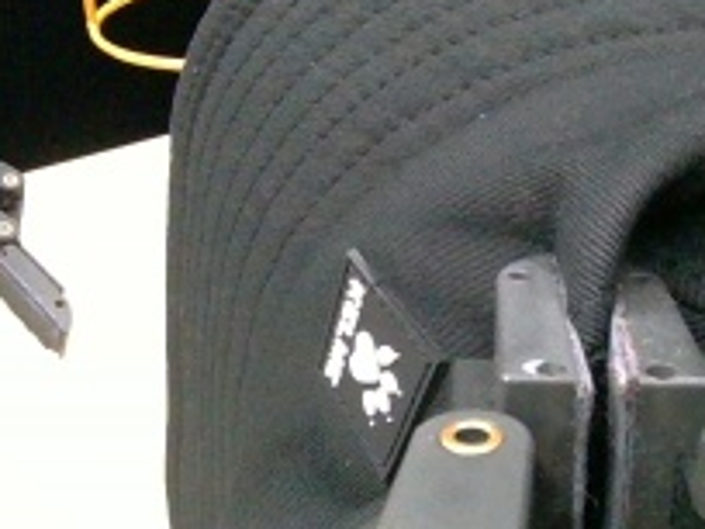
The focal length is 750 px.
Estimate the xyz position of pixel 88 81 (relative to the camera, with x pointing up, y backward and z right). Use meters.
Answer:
(0.286, -1.265, -0.401)

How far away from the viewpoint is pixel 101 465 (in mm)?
396

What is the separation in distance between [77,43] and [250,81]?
1.163 meters

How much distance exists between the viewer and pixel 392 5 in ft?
0.447

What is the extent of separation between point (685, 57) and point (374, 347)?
64mm

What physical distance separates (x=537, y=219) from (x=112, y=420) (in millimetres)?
355

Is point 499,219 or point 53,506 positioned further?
point 53,506

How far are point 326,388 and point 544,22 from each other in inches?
2.70

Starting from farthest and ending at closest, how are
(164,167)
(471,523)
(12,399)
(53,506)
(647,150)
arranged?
(164,167) > (12,399) > (53,506) > (647,150) > (471,523)

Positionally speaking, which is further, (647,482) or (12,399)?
(12,399)

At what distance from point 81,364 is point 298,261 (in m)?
0.353

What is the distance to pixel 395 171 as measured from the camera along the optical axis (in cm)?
12.5

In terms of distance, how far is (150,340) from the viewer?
47.2 cm

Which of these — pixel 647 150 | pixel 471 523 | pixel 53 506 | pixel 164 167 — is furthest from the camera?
pixel 164 167

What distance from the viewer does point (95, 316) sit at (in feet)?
1.637

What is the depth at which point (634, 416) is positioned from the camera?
0.075 m

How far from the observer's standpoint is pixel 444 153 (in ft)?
0.385

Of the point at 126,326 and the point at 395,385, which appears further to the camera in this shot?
the point at 126,326

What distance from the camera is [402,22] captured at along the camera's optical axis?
132 millimetres

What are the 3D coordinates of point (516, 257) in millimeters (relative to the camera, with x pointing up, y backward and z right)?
(1, -113, 25)

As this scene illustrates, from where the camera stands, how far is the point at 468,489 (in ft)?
0.209

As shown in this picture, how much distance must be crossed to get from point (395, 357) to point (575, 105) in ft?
0.146

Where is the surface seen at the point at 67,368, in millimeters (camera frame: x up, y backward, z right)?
(-59, -462, -157)
